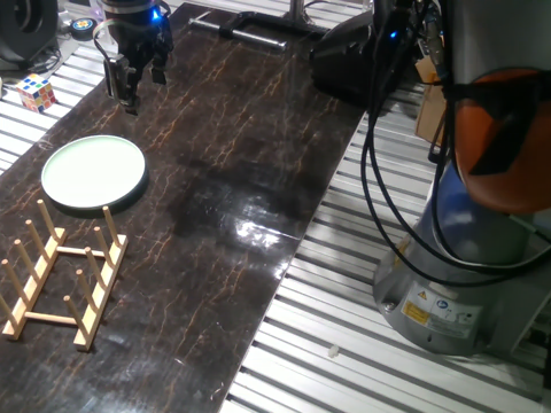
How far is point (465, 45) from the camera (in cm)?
47.9
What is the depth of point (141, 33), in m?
0.710
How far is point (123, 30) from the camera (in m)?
0.706
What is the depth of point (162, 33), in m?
0.803
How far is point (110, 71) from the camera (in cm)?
72.4
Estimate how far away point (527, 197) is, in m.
0.482
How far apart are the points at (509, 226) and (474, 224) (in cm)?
3.9
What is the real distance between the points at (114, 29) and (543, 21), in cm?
50.1
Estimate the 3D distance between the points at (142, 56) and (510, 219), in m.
0.506
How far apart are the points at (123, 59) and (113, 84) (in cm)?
4.0
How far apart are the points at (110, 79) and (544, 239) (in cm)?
55.6
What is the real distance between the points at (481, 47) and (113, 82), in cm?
46.4
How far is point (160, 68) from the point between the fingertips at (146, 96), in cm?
5.1
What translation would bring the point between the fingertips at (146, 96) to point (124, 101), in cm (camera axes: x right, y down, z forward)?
-2.6, 1.7, -5.0
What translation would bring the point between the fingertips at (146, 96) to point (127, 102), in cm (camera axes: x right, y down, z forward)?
-2.0, 2.0, -5.5
